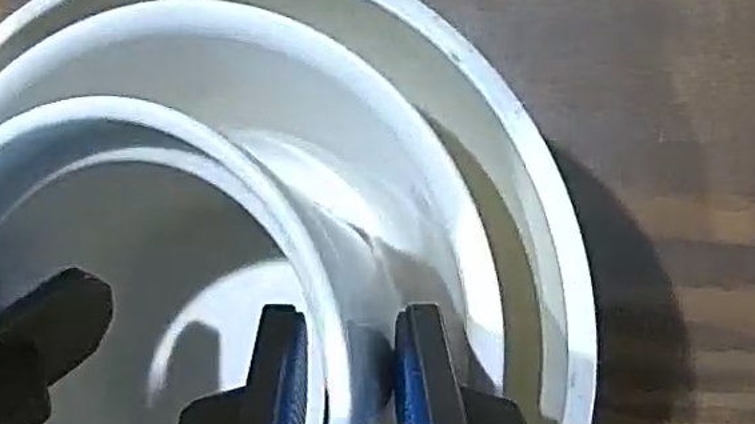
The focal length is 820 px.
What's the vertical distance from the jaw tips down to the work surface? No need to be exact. About 5 cm.
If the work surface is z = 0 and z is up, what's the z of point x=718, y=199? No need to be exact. About 0 cm.
